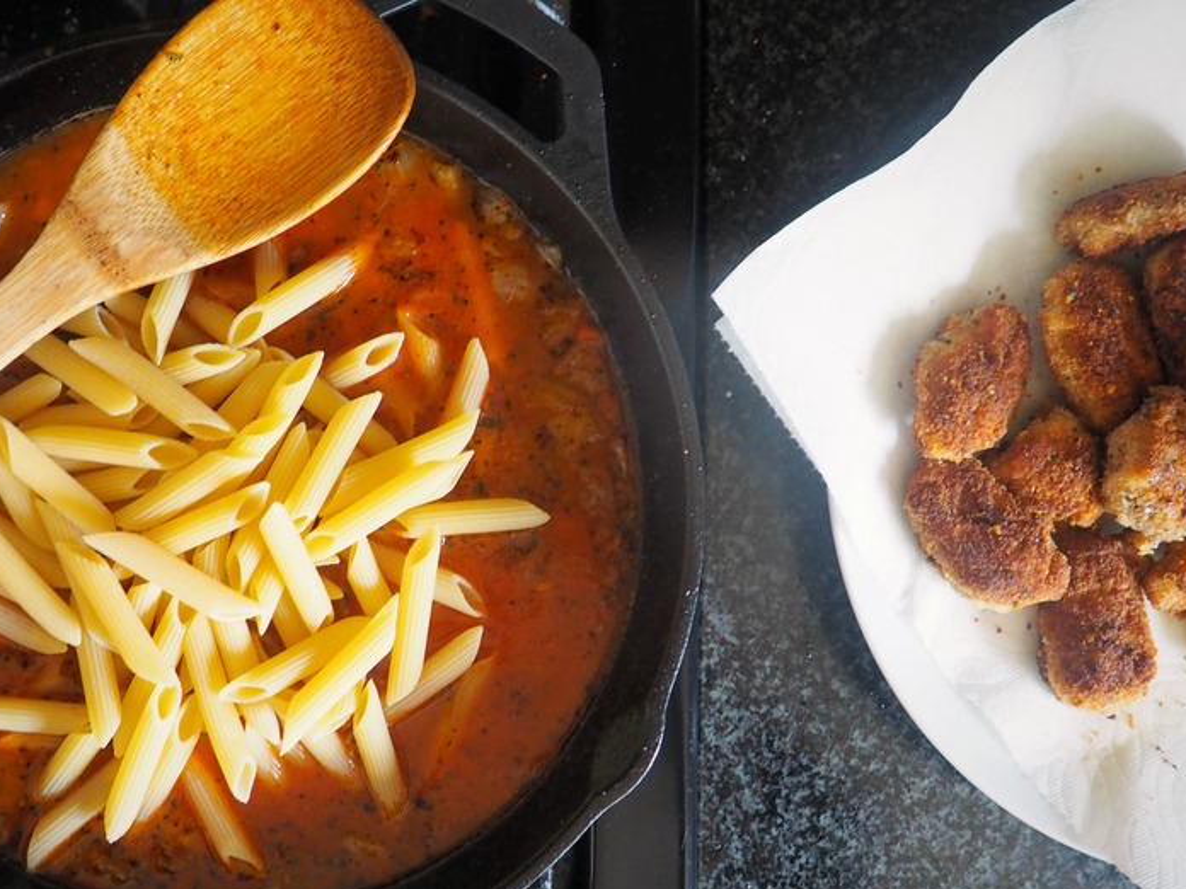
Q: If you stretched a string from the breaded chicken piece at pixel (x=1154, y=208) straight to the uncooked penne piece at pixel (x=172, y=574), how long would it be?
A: approximately 30.2 cm
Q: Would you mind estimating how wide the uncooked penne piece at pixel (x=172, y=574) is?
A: approximately 0.9 cm
